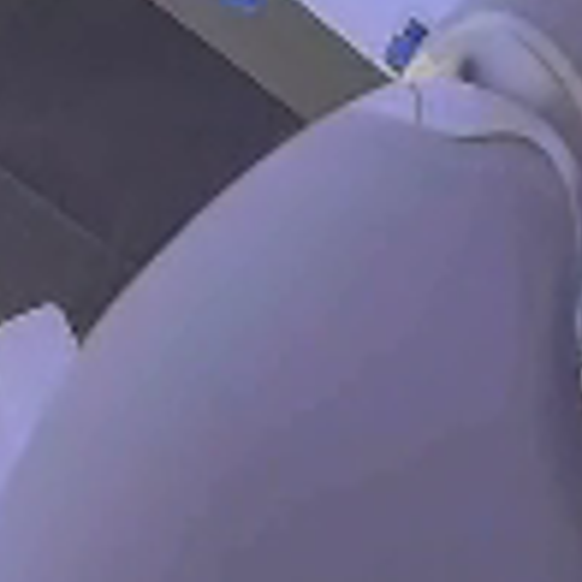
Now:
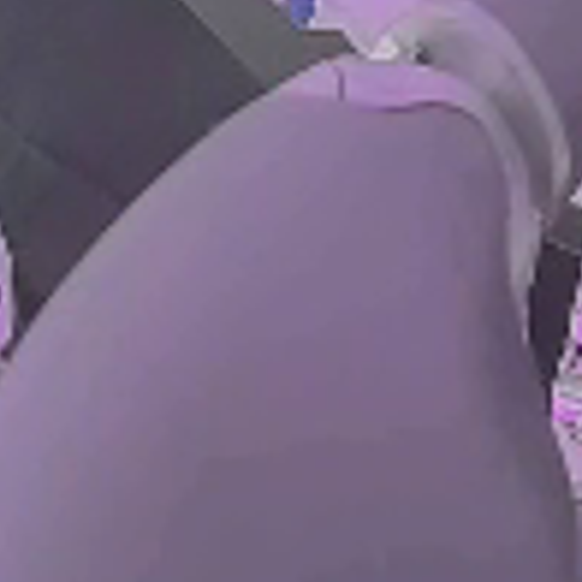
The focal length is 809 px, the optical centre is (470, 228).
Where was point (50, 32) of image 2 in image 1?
[139, 147]
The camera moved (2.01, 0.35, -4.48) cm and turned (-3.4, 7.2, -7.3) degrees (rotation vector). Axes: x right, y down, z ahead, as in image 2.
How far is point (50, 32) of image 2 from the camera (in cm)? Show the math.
In image 1: (139, 147)
Lens distortion: too large to triangulate
Estimated depth ≈ 111.2 cm
